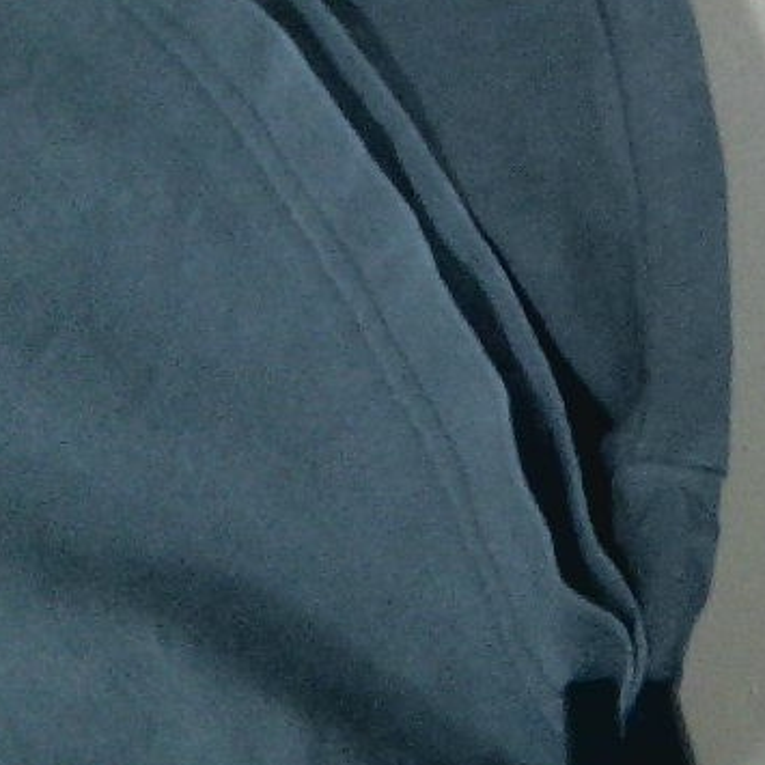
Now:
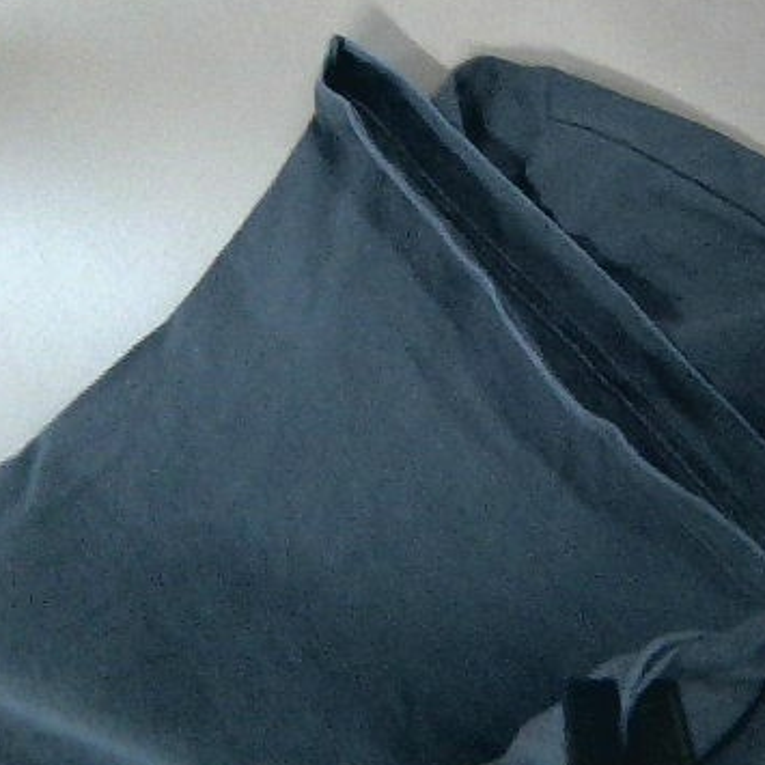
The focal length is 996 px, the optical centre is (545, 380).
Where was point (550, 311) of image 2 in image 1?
out of view
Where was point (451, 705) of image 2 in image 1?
out of view
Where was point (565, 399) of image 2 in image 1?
out of view
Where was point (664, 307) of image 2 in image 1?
out of view
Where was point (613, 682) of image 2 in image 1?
on the gripper
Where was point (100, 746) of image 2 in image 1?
out of view
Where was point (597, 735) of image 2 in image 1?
on the gripper
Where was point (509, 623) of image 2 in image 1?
out of view
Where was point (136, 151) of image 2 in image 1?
out of view
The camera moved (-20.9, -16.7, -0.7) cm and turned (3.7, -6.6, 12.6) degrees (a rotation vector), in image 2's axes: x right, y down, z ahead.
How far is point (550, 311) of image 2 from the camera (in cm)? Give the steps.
In image 1: out of view, so can't triangulate
Depth by eye ~ 28.9 cm
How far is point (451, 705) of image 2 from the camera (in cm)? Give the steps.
In image 1: out of view, so can't triangulate
Depth by eye ~ 30.0 cm
